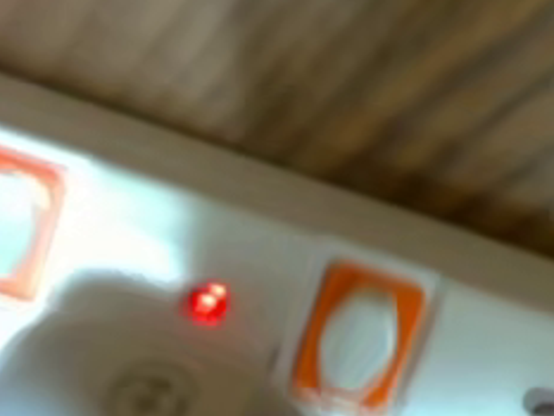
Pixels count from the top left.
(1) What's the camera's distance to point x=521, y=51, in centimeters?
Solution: Looks like 11.4 cm.
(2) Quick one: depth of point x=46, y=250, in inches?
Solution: It's roughly 4.7 in from the lens.
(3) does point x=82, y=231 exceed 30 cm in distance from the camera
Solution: no
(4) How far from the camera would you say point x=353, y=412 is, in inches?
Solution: 4.7 in or so.
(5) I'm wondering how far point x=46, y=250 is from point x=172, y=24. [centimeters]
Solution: Around 3.9 cm, point to point.
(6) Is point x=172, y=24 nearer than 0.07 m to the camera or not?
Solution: no
